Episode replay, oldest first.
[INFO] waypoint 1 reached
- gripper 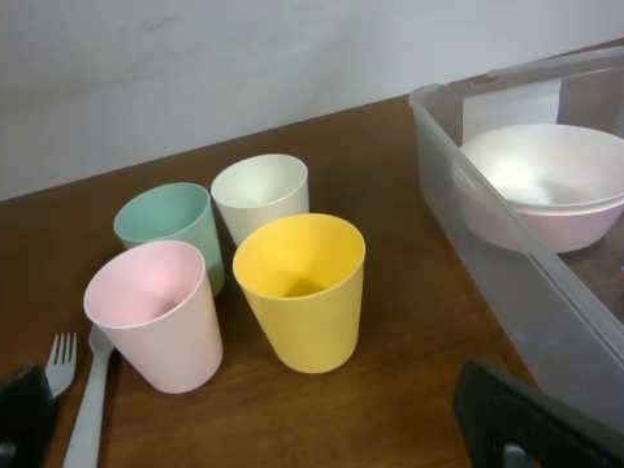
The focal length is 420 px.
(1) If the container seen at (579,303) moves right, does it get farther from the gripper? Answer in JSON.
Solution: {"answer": true}
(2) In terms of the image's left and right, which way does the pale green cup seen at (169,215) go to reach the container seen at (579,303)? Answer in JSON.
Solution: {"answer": "right"}
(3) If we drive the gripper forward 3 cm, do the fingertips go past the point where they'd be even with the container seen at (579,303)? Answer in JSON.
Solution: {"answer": false}
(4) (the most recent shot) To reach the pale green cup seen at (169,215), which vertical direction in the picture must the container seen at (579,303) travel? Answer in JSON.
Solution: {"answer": "up"}
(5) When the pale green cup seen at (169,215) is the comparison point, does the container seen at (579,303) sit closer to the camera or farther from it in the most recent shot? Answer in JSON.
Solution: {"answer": "closer"}
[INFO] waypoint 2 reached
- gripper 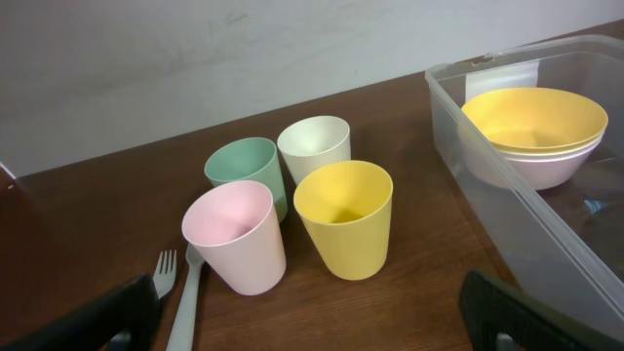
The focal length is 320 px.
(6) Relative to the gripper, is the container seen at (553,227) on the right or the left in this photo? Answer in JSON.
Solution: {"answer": "right"}
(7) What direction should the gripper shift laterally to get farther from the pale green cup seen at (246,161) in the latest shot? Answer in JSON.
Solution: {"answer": "right"}
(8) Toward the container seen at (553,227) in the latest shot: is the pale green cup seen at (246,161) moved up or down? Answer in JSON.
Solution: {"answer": "down"}
